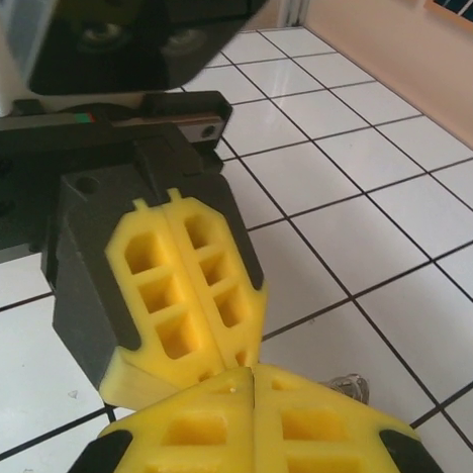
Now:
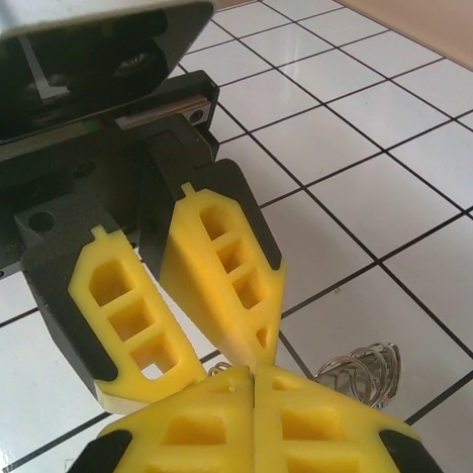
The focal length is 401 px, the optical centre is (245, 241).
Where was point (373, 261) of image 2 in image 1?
[347, 297]
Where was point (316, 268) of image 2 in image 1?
[294, 297]
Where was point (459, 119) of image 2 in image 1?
[432, 173]
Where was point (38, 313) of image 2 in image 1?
[9, 312]
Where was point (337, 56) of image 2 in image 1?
[326, 96]
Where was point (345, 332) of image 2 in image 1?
[316, 362]
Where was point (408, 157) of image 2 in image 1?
[385, 202]
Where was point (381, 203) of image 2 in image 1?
[358, 242]
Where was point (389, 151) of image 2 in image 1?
[368, 194]
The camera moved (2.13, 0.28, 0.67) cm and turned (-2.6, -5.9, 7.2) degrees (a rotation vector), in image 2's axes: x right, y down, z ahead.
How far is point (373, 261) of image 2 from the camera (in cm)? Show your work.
Match in image 1: (347, 297)
Lens distortion: small
With the camera's turn undone = (347, 297) rotated by (2.6, 5.9, -7.2) degrees = (397, 264)
Parallax in x = 397 - 373 = 24 px
Pixels from centre = 397 - 245 = 152 px
Depth = (focal length * move right - pixels from centre * move ahead) / parallax = (401 * 2.13 - 152 * 0.67) / 24 = (854.13 - 101.84) / 24 = 752.29 / 24 = 31.3 cm
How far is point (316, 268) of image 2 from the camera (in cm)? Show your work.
Match in image 1: (294, 297)
Lens distortion: small
With the camera's turn undone = (294, 297) rotated by (2.6, 5.9, -7.2) degrees = (342, 270)
Parallax in x = 342 - 316 = 26 px
Pixels from centre = 342 - 245 = 97 px
Depth = (focal length * move right - pixels from centre * move ahead) / parallax = (401 * 2.13 - 97 * 0.67) / 26 = (854.13 - 64.99) / 26 = 789.14 / 26 = 30.4 cm
